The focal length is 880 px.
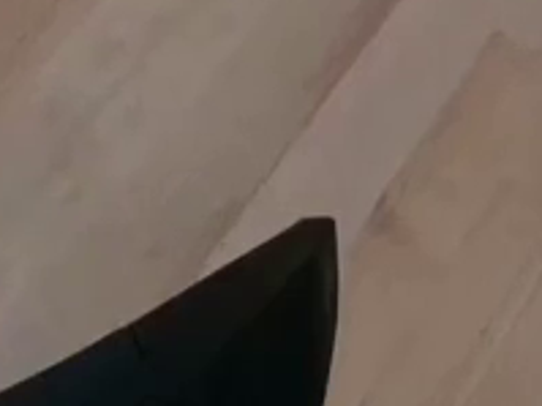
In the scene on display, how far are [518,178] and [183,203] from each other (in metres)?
0.158

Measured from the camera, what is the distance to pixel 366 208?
39.0 centimetres

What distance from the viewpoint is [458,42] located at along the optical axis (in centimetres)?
39.9

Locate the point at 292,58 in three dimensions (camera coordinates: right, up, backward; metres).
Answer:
(0.010, 0.061, -0.376)

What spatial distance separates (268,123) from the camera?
1.229ft

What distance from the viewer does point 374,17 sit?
15.19 inches

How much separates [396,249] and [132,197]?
0.115m

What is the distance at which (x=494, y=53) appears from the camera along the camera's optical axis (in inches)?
15.97

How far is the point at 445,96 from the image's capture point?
399 mm

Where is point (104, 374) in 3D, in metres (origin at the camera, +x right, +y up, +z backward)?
(-0.012, -0.013, -0.072)

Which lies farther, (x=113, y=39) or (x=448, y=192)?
(x=448, y=192)

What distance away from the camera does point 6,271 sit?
350 mm

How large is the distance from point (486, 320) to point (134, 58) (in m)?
0.196

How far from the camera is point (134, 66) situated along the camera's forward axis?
0.357m

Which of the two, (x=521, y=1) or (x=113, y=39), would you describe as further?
(x=521, y=1)

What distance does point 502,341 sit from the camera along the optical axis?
0.417 m

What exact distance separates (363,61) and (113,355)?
1.056ft

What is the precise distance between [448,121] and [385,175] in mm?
40

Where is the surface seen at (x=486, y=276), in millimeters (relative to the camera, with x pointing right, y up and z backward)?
(101, -35, -412)

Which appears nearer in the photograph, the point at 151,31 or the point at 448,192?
the point at 151,31

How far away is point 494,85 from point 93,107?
0.178m
